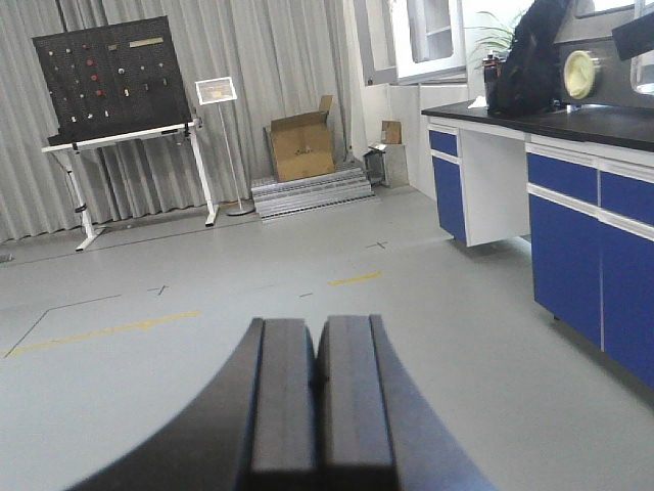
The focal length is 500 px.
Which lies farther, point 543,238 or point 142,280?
point 142,280

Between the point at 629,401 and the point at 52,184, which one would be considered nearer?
the point at 629,401

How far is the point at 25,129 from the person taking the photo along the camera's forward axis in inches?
176.74

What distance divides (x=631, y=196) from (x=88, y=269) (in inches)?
128.54

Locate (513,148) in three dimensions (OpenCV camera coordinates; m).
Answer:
(0.921, -0.348, 2.384)

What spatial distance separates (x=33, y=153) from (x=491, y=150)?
3.984 metres

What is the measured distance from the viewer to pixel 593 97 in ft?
5.308

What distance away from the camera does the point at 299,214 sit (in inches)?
157.85

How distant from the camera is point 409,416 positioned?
3.32 inches

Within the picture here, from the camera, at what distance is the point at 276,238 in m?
3.498

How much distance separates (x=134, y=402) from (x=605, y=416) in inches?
59.84

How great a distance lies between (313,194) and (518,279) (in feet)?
6.900

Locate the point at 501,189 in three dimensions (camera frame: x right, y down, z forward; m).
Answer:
(0.887, -0.161, 2.445)

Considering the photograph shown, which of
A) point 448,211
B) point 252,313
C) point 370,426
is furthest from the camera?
point 448,211

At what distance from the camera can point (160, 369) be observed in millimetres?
2029

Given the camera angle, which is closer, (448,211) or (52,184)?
(448,211)

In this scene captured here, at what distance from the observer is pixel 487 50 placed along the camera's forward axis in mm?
2707

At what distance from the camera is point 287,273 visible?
9.276 feet

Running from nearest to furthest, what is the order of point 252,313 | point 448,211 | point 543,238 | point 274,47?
1. point 543,238
2. point 252,313
3. point 448,211
4. point 274,47

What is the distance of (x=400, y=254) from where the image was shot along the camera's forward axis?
2.828 m

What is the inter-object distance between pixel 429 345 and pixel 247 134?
330.8 cm

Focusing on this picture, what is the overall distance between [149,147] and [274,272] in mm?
2355

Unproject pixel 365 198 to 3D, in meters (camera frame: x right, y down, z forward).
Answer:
(0.400, -0.199, 4.143)
